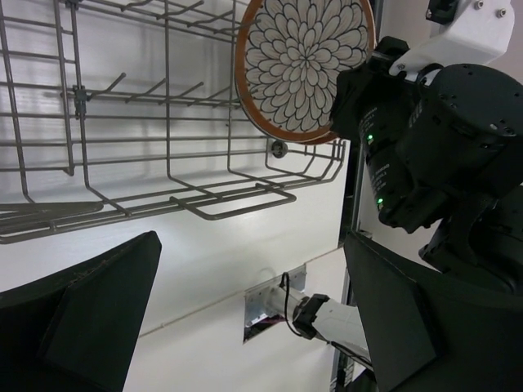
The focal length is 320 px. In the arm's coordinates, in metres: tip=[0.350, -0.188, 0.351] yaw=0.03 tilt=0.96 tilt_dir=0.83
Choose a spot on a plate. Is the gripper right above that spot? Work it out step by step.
Plate: pixel (295, 45)
Going straight down, the gripper lands at: (65, 168)
Offset right in the image ≈ 0.258 m
Offset up in the image ≈ 0.146 m
Image right, in the arm's axes = (cos(yaw), sin(yaw)) = (cos(0.03), sin(0.03)) = (1.000, 0.030)
Image up, in the arm's axes = (-sin(yaw), cos(yaw)) = (-0.030, 1.000)
Move = offset right × image right + offset up × image up = 0.258 × (1.000, 0.030) + 0.146 × (-0.030, 1.000) = (0.254, 0.154) m
New position = tip + move = (0.350, -0.188) + (0.254, 0.154) = (0.604, -0.034) m
Distance to move = √(0.254² + 0.154²) = 0.297 m
Lined up (within 0.02 m)? 0.297 ≥ 0.02, so no
